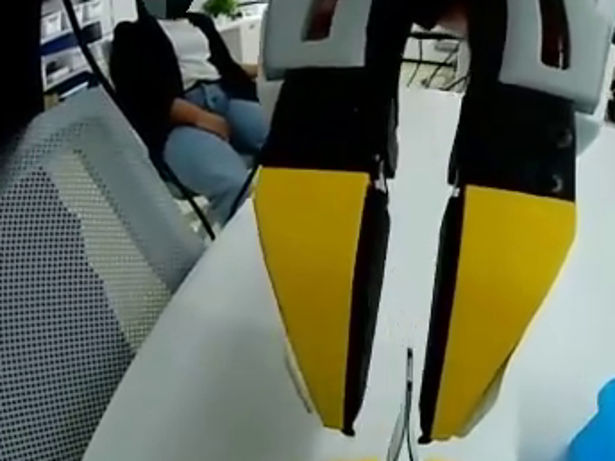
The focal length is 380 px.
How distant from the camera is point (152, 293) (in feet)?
0.92

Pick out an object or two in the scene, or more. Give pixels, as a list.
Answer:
- tweezers (406, 401)

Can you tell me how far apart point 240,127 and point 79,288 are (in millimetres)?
1012

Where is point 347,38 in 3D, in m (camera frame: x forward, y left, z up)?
(0.070, -0.006, 0.040)

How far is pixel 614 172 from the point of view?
0.36 meters

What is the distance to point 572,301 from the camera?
20.9cm

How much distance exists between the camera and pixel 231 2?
10.354ft

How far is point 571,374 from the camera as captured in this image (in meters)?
0.17

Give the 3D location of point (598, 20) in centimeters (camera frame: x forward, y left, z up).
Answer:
(5.7, -6.0, 5.2)

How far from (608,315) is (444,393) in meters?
0.23

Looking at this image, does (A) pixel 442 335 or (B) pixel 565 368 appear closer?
(A) pixel 442 335

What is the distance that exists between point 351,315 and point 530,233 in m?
0.03

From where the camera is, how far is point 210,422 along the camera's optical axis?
0.18 metres

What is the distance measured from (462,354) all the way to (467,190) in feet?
0.09

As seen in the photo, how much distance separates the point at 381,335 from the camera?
0.691 ft

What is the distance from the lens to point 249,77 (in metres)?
1.30

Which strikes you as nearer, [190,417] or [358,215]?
[358,215]

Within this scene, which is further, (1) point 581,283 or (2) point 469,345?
(1) point 581,283
